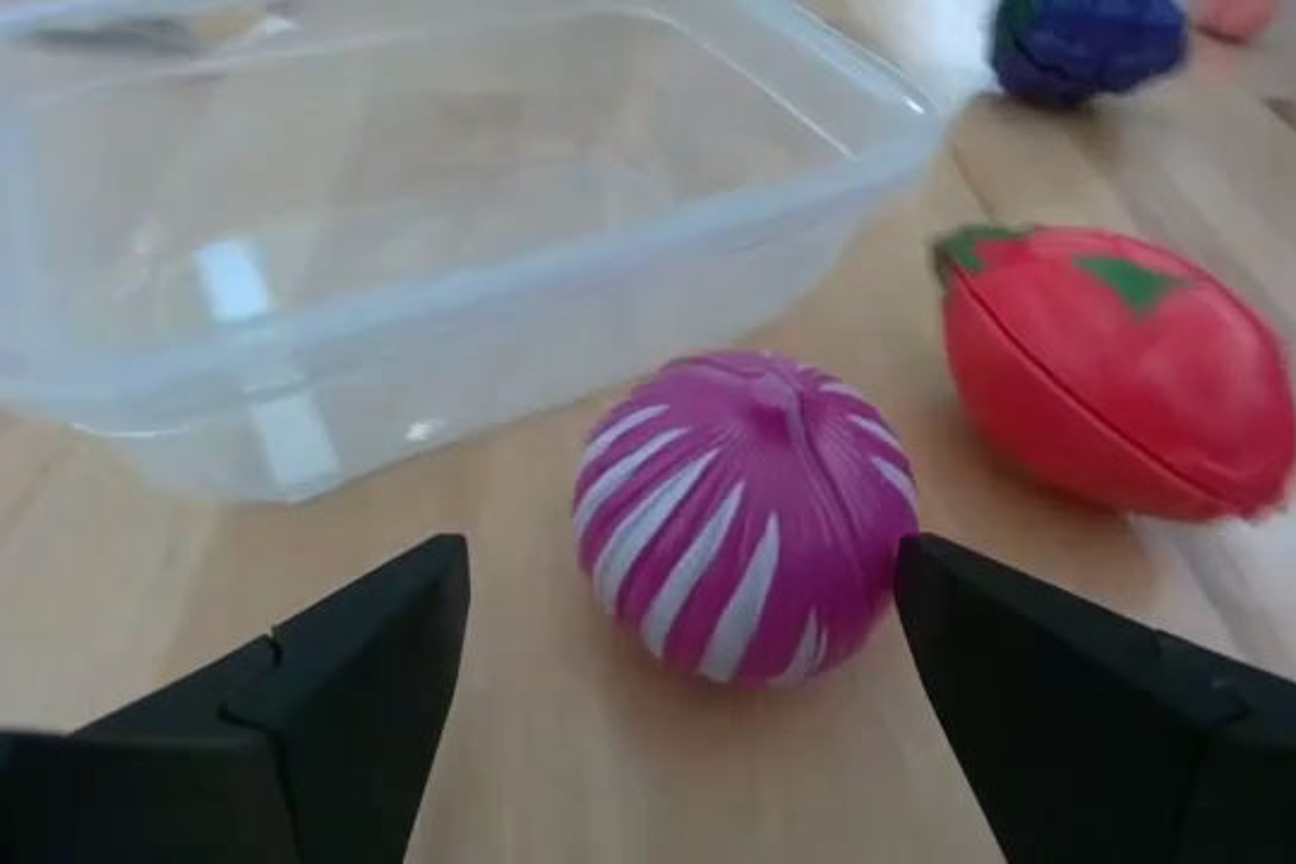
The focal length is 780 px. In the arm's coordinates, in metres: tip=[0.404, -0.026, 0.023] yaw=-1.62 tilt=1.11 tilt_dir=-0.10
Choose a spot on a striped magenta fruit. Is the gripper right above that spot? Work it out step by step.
Striped magenta fruit: pixel (742, 490)
Spot straight below the gripper: (689, 575)
Error right in the image ≈ 0.007 m
Error up in the image ≈ 0.007 m
Image right, in the arm's axes = (cos(yaw), sin(yaw)) = (cos(-1.62), sin(-1.62)) = (-0.049, -0.999)
Image up, in the arm's axes = (-sin(yaw), cos(yaw)) = (0.999, -0.049)
Move = error right × image right + error up × image up = 0.007 × (-0.049, -0.999) + 0.007 × (0.999, -0.049) = (0.007, -0.007) m
Goal = tip + move = (0.404, -0.026) + (0.007, -0.007) = (0.411, -0.033) m
Distance to move = √(0.007² + (-0.007)²) = 0.010 m
Lined up (within 0.02 m)? 0.010 < 0.02, so yes
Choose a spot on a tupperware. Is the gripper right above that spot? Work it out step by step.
Tupperware: pixel (306, 231)
Spot straight below the gripper: (689, 575)
Error right in the image ≈ -0.089 m
Error up in the image ≈ 0.115 m
Image right, in the arm's axes = (cos(yaw), sin(yaw)) = (cos(-1.62), sin(-1.62)) = (-0.049, -0.999)
Image up, in the arm's axes = (-sin(yaw), cos(yaw)) = (0.999, -0.049)
Move = error right × image right + error up × image up = -0.089 × (-0.049, -0.999) + 0.115 × (0.999, -0.049) = (0.119, 0.083) m
Goal = tip + move = (0.404, -0.026) + (0.119, 0.083) = (0.523, 0.057) m
Distance to move = √(0.119² + 0.083²) = 0.145 m
Lined up (within 0.02 m)? 0.145 ≥ 0.02, so no
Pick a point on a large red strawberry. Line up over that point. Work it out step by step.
Large red strawberry: pixel (1122, 375)
Spot straight below the gripper: (689, 575)
Error right in the image ≈ 0.075 m
Error up in the image ≈ 0.037 m
Image right, in the arm's axes = (cos(yaw), sin(yaw)) = (cos(-1.62), sin(-1.62)) = (-0.049, -0.999)
Image up, in the arm's axes = (-sin(yaw), cos(yaw)) = (0.999, -0.049)
Move = error right × image right + error up × image up = 0.075 × (-0.049, -0.999) + 0.037 × (0.999, -0.049) = (0.033, -0.077) m
Goal = tip + move = (0.404, -0.026) + (0.033, -0.077) = (0.437, -0.103) m
Distance to move = √(0.033² + (-0.077)²) = 0.084 m
Lined up before moving (within 0.02 m)? 0.084 ≥ 0.02, so no
